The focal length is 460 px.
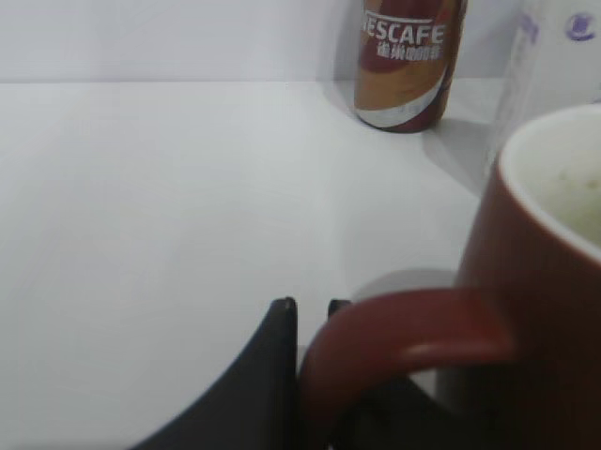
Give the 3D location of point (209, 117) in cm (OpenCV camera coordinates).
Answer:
(-5.7, -5.8, 29.3)

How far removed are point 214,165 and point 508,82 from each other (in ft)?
0.49

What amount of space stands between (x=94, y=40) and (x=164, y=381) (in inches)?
10.51

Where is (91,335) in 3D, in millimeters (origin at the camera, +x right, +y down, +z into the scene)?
(-69, 42, 154)

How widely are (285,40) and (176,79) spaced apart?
8.4 centimetres

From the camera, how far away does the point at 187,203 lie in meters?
0.22

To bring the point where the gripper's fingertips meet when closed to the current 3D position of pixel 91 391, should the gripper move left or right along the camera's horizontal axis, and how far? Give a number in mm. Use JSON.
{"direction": "left", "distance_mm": 64}

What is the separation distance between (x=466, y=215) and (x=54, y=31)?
0.29 meters

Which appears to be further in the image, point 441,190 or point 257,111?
point 257,111

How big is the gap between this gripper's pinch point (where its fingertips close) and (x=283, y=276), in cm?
6.0

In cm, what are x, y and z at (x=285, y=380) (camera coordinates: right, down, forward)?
(-0.3, 3.0, 8.2)

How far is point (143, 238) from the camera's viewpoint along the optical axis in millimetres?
195

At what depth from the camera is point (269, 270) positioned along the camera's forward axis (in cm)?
18.1

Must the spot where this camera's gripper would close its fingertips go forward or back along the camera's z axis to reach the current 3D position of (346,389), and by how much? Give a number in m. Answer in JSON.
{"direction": "back", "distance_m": 0.044}

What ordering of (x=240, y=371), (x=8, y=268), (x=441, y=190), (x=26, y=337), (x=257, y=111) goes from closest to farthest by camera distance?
(x=240, y=371)
(x=26, y=337)
(x=8, y=268)
(x=441, y=190)
(x=257, y=111)

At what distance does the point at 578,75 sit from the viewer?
17.4 cm

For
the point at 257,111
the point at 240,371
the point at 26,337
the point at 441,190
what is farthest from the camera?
the point at 257,111

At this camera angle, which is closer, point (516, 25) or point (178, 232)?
point (178, 232)

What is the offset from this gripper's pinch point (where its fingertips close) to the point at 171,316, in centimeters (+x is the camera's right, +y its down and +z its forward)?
(-4.8, 0.2, 4.1)

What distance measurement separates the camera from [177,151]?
0.26 m

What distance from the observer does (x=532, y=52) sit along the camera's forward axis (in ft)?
0.60

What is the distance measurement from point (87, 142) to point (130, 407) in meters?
0.18

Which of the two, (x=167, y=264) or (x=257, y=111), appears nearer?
(x=167, y=264)

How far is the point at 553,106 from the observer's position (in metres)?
0.18

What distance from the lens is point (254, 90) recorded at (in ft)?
1.08

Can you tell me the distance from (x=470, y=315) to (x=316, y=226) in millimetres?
131

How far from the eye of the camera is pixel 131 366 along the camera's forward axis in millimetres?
145
